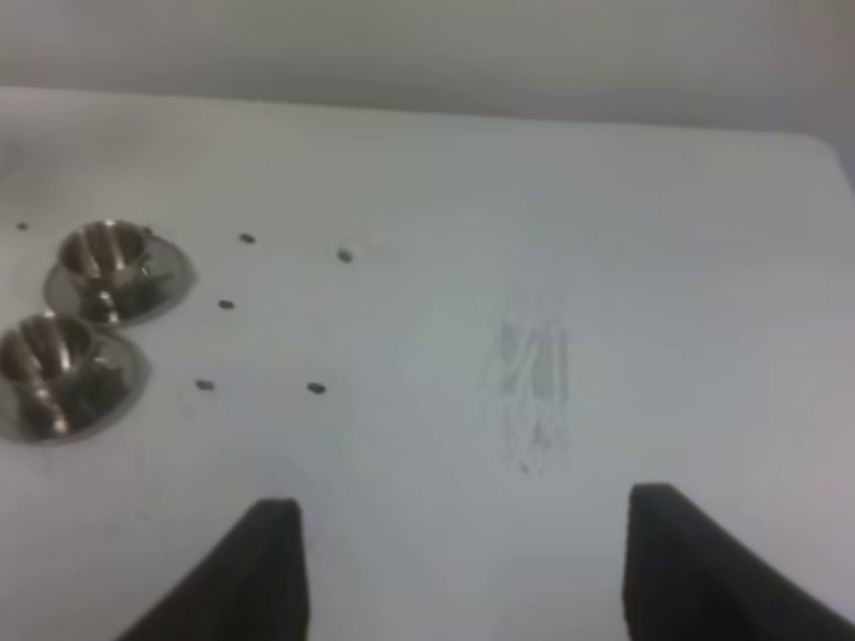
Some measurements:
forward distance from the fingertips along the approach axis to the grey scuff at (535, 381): 38 cm
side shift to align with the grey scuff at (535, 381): right 7 cm
